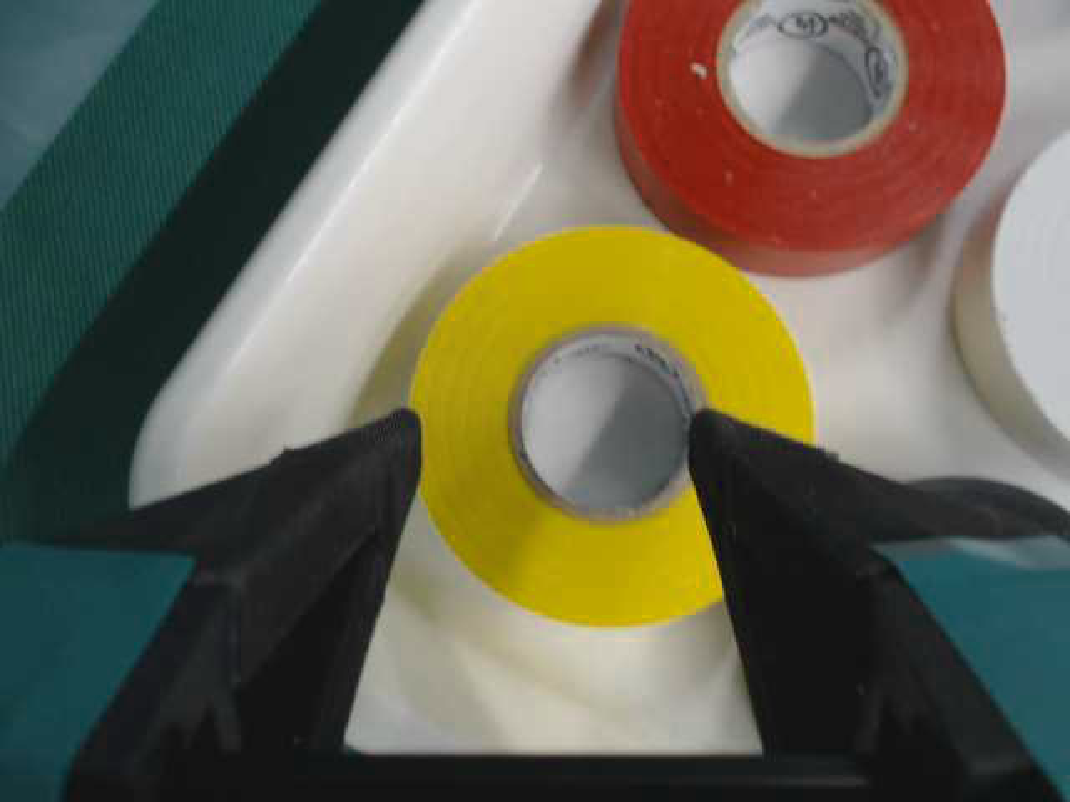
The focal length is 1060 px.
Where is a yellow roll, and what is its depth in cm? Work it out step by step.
Pixel: (504, 487)
Edges: (499, 596), (699, 248)
Apparent size = √((699 − 499)² + (596 − 248)²) = 401 px
True size ≈ 7.4 cm
Distance from the camera = focal length × true size / apparent size = 1060 × 7.4 / 401 = 19.6 cm
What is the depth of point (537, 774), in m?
0.07
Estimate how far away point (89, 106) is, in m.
0.23
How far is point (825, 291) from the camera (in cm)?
21.9
